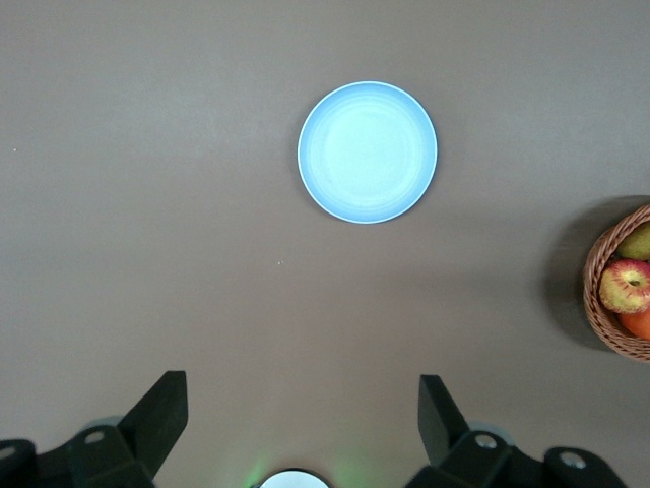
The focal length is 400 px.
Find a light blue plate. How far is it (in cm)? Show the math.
Pixel: (367, 153)
Endpoints: (367, 81), (367, 224)
Size in pixels = 224 − 81 = 143 px
Real size ≈ 20.2 cm
Distance from the camera = focal length × real size ÷ size in pixels = 400 × 20.2 ÷ 143 = 56.5 cm
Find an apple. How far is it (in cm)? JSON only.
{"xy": [625, 285], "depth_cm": 52.1}
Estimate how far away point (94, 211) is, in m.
0.634
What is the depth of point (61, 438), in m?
0.733
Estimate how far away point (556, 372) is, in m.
0.646
